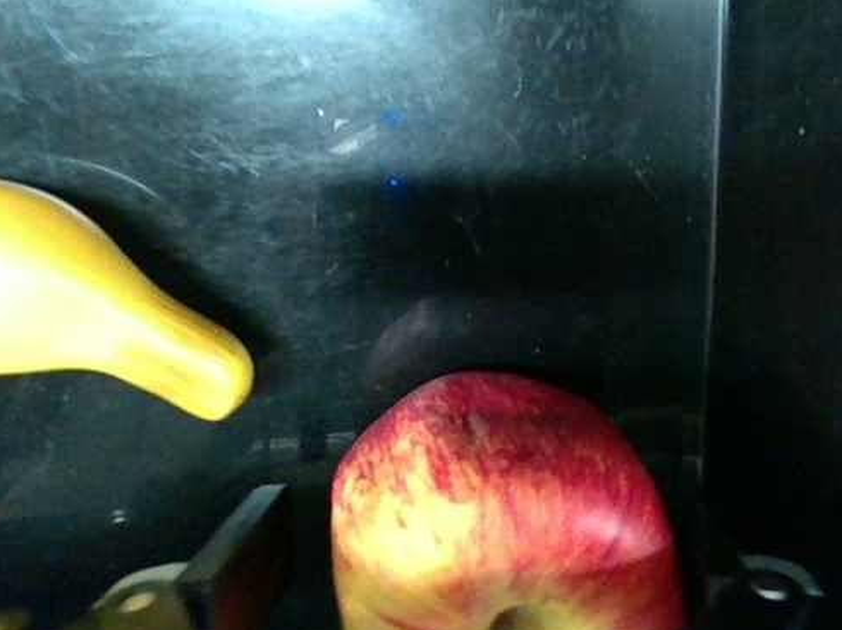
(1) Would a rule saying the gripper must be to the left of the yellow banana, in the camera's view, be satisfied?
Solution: no
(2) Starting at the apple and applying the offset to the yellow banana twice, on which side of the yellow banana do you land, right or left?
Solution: left
